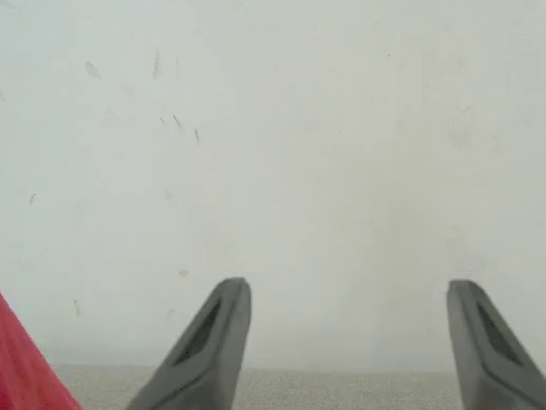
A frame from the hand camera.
Estimate, in the real 3D scene, the distance from the surface at (168, 26) to the surface at (155, 159).
[a] 6.5 centimeters
[b] 12.9 centimeters
[c] 25.8 centimeters
[b] 12.9 centimeters
Give an estimate of the distance between the surface at (330, 235) and the surface at (183, 67).
[a] 13.0 centimeters
[b] 22.0 centimeters
[b] 22.0 centimeters
Next, the distance between the surface at (383, 99) and the surface at (76, 339).
[a] 43.9 centimeters
[b] 22.2 centimeters
[a] 43.9 centimeters
Say whether the surface at (77, 319) sits closer to the lens than the surface at (183, 67) does.
[a] No
[b] Yes
[a] No
The surface at (383, 99) is how far from the camera?
[a] 27.6 centimeters
[b] 8.3 centimeters
[c] 15.1 centimeters
[d] 50.2 centimeters
[d] 50.2 centimeters
Could you check which is nearer to the camera, the surface at (168, 26) or the surface at (76, 339)?
[a] the surface at (76, 339)
[b] the surface at (168, 26)
[b] the surface at (168, 26)
For this image, determine the depth of the surface at (155, 159).
[a] 108.6 centimeters
[b] 213.5 centimeters
[c] 55.3 centimeters
[c] 55.3 centimeters
Depth reading at the surface at (330, 235)?
[a] 55.1 centimeters
[b] 91.1 centimeters
[a] 55.1 centimeters
